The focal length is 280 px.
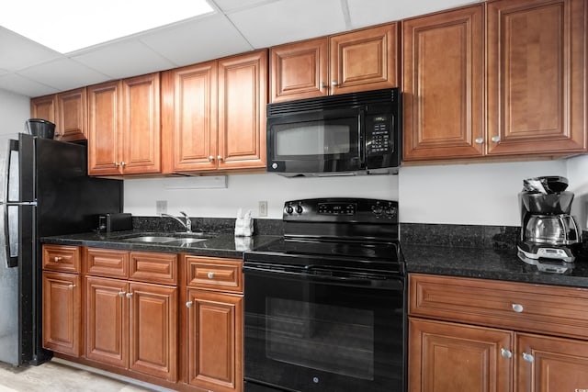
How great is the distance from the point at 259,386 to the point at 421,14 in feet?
7.08

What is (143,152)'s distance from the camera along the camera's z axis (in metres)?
2.13

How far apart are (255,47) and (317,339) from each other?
5.78ft

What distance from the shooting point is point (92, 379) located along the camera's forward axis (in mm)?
1916

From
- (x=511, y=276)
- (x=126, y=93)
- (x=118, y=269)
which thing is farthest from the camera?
(x=126, y=93)

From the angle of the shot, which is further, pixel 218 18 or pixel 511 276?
pixel 218 18

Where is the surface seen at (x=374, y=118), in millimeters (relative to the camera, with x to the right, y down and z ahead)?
(431, -414, 1499)

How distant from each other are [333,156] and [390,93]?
1.46 feet

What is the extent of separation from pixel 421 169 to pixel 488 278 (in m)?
0.80

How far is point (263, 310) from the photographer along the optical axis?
1477mm

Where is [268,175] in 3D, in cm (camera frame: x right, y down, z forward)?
(-20, -16, 218)

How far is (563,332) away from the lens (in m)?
1.06

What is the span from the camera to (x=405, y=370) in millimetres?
1253

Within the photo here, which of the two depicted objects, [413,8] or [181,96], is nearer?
[413,8]

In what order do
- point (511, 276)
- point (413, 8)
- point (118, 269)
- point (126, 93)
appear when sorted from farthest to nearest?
point (126, 93) > point (118, 269) > point (413, 8) > point (511, 276)

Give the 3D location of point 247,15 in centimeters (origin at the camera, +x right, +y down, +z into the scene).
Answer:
(-25, -97, 150)

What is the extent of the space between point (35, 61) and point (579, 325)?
131 inches

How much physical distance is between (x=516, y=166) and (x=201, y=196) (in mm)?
2215

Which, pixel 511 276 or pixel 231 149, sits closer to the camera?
pixel 511 276

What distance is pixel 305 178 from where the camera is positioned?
2.07m

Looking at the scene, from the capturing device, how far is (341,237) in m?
1.88

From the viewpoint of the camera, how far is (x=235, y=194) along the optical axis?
2271 millimetres

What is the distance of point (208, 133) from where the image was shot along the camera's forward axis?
1.96m
